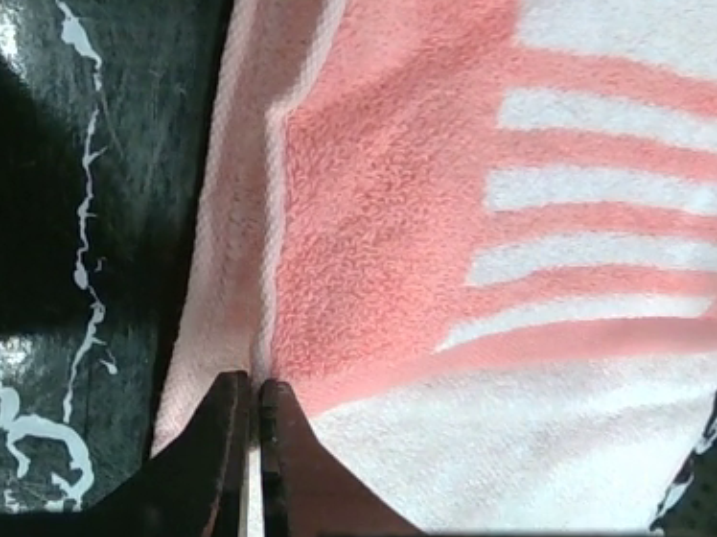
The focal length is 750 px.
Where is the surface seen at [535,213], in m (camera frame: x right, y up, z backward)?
(0.045, 0.014, -0.202)

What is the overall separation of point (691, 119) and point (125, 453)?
0.174m

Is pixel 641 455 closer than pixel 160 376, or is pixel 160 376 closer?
pixel 160 376

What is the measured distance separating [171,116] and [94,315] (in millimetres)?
43

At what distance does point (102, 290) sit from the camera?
14.4 cm

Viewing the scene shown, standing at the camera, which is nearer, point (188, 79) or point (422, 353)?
point (188, 79)

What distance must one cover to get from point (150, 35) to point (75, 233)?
3.9 cm

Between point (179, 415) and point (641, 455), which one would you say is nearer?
point (179, 415)

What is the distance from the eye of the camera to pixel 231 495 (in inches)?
3.39

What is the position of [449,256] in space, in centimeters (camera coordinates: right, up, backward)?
(2.2, 0.3, -19.1)

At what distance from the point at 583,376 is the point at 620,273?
0.037m

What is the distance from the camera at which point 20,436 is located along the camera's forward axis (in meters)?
0.147

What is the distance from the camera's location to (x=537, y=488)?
0.877 ft

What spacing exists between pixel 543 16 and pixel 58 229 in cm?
11.6

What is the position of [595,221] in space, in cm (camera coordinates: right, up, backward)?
(6.5, 1.3, -21.6)

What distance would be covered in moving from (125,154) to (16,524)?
0.367 ft

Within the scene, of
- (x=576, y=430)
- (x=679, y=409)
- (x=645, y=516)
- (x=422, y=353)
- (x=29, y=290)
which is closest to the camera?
(x=29, y=290)

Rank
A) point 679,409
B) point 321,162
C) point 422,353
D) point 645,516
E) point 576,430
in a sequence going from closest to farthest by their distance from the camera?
point 321,162 → point 422,353 → point 576,430 → point 679,409 → point 645,516

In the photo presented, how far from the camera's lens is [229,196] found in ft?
0.493

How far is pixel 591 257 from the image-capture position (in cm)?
22.2

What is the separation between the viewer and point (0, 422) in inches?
5.62

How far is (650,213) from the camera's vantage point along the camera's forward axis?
0.746 ft

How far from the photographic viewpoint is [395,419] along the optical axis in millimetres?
210
